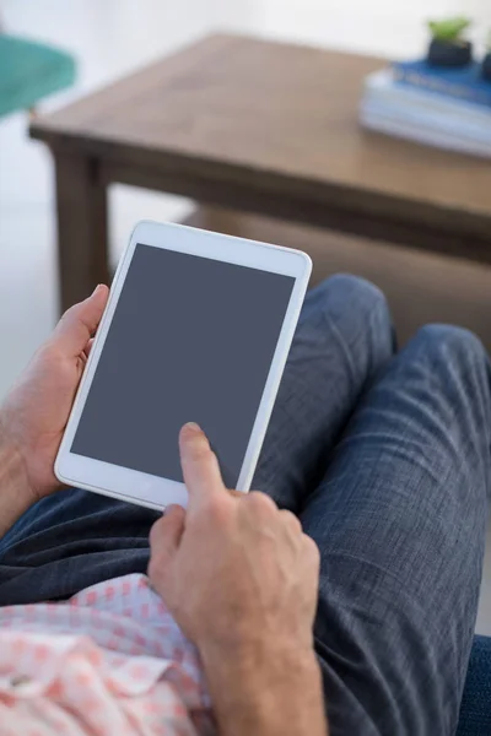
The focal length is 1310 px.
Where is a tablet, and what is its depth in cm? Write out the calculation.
Position in the image: (183, 362)
Endpoints: (107, 494), (252, 242)
Span in the image = √((252 - 107)² + (494 - 242)²) = 291 px
Real span ≈ 21.5 cm
Depth = focal length · real span / span in the image = 1310 · 21.5 / 291 = 96.8 cm
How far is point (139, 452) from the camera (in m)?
0.96
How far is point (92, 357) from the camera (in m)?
0.98
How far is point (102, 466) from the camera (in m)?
0.97
